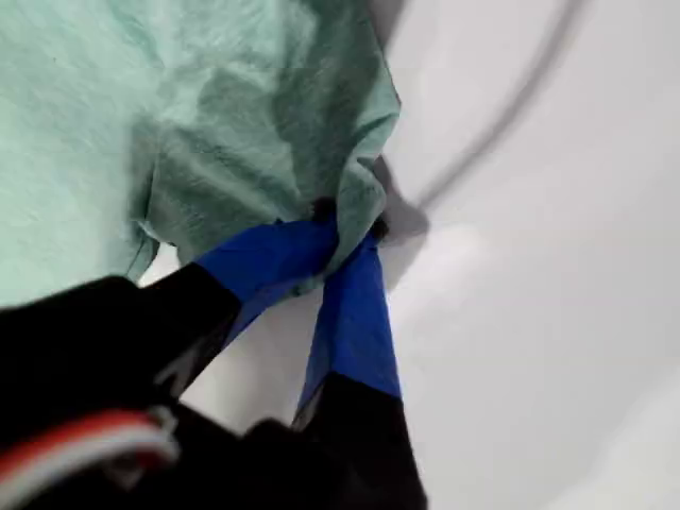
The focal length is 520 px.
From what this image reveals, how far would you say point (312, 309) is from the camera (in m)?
0.197

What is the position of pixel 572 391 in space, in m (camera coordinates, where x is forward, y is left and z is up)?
(0.190, -0.085, -0.049)

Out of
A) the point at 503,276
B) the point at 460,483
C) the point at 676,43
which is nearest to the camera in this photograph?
the point at 676,43

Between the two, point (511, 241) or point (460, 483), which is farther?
point (460, 483)

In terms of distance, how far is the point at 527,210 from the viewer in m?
0.159

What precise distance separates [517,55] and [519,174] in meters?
0.033

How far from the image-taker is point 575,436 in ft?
0.658

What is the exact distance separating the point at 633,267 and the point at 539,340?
0.039m

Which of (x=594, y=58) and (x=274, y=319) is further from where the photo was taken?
(x=274, y=319)

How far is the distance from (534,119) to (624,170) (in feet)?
0.096

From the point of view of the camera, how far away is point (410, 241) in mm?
173

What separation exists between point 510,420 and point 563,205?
9.2 centimetres

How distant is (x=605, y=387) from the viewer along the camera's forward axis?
186 millimetres

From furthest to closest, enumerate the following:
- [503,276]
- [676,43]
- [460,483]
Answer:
[460,483]
[503,276]
[676,43]

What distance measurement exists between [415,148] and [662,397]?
0.408ft

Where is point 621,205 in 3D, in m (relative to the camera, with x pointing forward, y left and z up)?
(0.153, -0.083, 0.014)

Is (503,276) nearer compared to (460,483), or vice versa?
(503,276)

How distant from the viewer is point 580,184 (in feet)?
0.498

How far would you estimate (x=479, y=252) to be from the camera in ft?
0.555

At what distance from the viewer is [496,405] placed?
0.660ft

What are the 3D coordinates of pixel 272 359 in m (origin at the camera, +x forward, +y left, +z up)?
(0.215, 0.026, -0.043)

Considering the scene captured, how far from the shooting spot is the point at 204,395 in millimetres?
237

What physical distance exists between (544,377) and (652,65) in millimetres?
108
